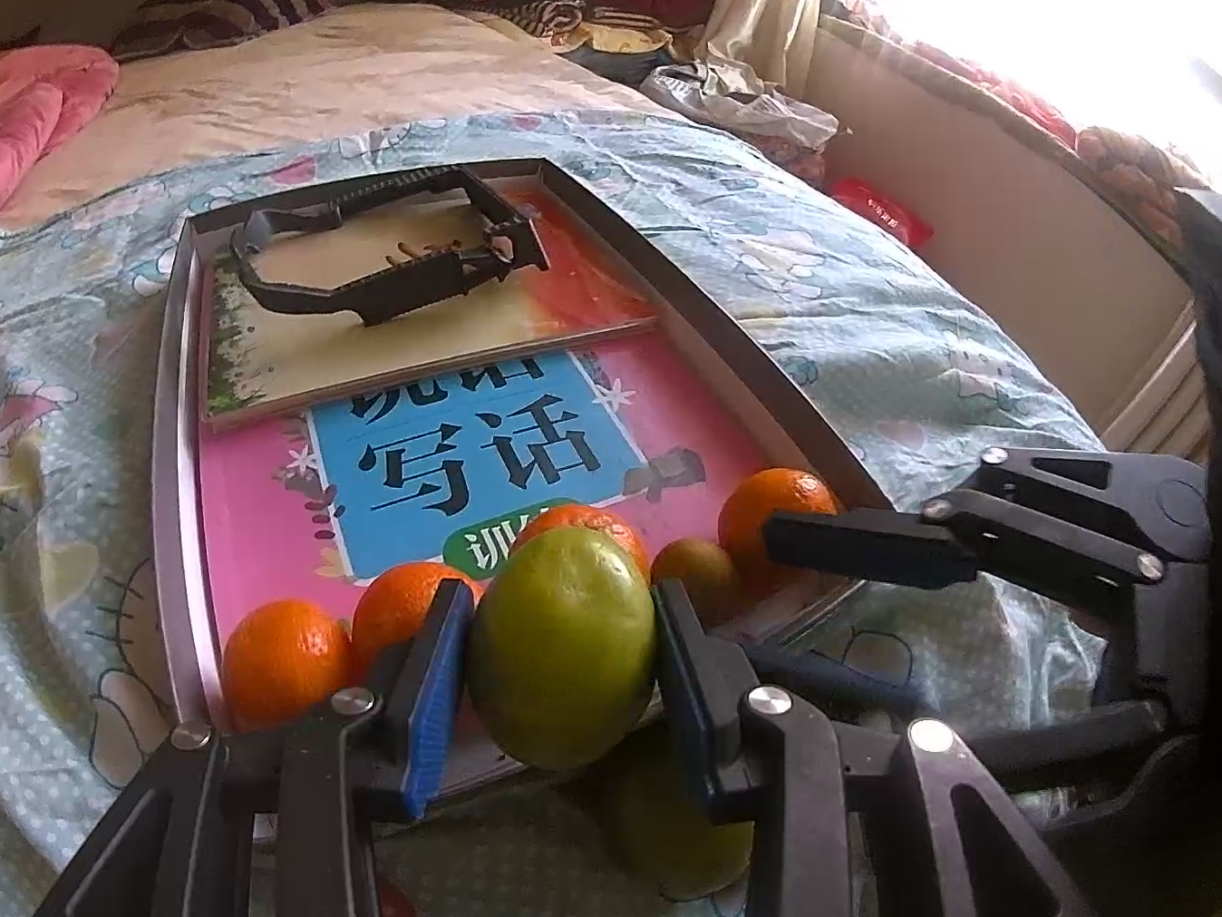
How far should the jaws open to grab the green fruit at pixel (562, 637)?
About 36 mm

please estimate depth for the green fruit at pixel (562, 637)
About 97 mm

